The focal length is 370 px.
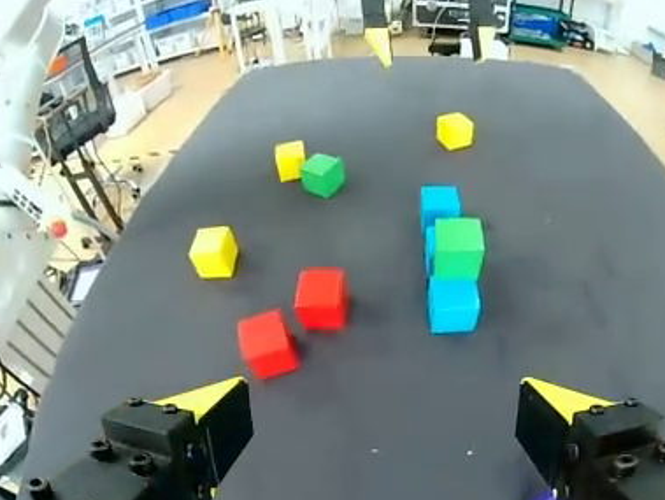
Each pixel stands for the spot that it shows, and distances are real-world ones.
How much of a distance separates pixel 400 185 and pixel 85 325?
0.34 meters

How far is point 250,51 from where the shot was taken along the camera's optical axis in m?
3.26

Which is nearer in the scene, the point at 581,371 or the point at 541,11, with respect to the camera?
the point at 581,371

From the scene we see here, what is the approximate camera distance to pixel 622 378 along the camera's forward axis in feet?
0.62

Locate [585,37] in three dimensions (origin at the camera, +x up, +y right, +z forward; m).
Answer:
(2.587, 2.856, 3.095)

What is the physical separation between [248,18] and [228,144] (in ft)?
10.27

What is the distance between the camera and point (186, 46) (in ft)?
12.81

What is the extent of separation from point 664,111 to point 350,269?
135.94 inches

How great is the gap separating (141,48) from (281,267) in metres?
4.61

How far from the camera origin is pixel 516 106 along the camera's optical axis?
1.531 ft

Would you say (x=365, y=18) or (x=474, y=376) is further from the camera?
(x=365, y=18)

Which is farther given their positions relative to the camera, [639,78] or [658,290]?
[639,78]

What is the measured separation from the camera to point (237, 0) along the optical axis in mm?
1961

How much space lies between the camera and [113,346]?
275 mm

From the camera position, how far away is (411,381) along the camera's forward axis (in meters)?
0.22

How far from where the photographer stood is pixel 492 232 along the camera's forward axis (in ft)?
0.99

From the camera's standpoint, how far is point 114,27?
126.79 inches

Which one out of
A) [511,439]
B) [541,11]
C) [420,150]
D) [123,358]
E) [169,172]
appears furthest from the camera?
[541,11]

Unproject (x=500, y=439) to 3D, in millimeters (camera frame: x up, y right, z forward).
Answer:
(-116, 97, 185)

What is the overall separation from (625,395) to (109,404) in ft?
1.25

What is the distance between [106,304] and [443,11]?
3.81 meters

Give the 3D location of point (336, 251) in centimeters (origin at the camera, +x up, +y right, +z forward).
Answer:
(-0.1, 0.3, 31.3)

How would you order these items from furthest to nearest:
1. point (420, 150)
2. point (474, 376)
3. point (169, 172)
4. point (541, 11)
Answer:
point (541, 11)
point (169, 172)
point (420, 150)
point (474, 376)
